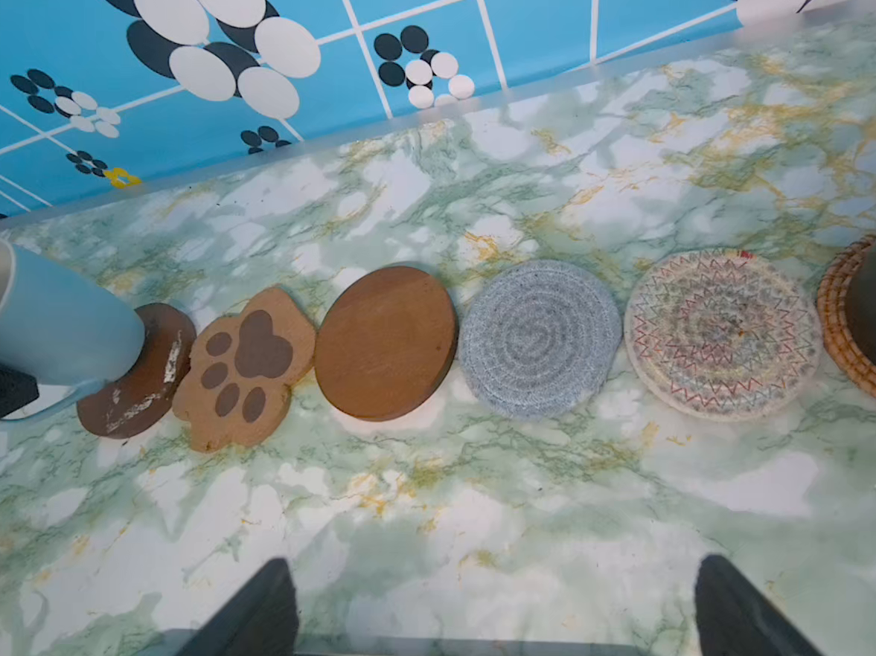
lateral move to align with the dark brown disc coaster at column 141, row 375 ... 0.29 metres to the left
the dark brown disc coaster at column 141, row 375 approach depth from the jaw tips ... 0.28 metres
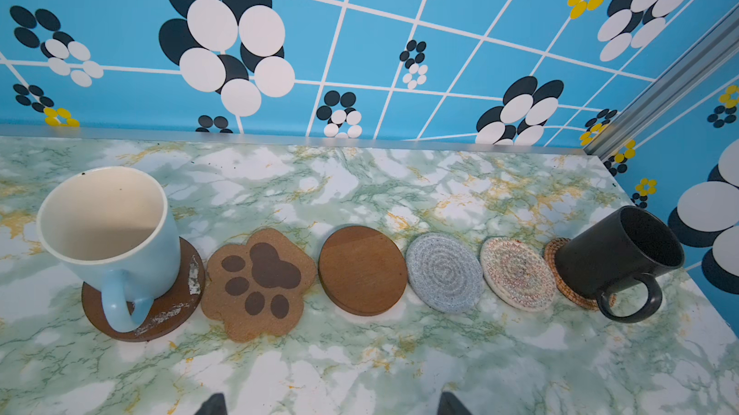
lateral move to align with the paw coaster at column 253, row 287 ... 0.08 metres to the left
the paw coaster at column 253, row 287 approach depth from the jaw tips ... 0.22 metres
